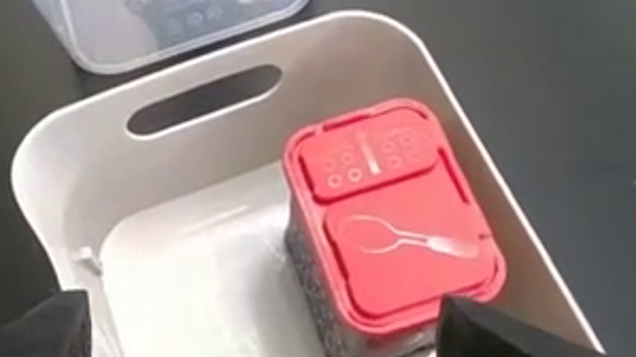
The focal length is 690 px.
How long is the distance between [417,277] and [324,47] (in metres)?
0.09

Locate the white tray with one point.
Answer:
(215,94)

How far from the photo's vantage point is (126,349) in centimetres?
25.7

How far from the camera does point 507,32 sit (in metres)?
0.33

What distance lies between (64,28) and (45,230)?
10.3 cm

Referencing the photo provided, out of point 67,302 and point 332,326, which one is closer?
point 67,302

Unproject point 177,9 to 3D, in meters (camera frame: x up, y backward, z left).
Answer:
(0.071, -0.289, 0.060)

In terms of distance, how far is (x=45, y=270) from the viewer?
271 millimetres

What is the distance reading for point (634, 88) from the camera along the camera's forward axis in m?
0.32

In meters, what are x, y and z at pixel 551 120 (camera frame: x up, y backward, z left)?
(0.024, -0.313, -0.097)

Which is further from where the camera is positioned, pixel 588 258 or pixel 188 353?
pixel 588 258

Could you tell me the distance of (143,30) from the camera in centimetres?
29.2

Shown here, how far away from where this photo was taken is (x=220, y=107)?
1.002ft

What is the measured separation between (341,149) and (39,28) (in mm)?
197

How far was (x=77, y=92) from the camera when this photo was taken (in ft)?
1.02

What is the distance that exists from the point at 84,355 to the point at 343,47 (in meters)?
0.17

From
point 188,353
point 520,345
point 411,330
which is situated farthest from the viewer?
point 188,353

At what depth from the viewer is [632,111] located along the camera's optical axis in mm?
316
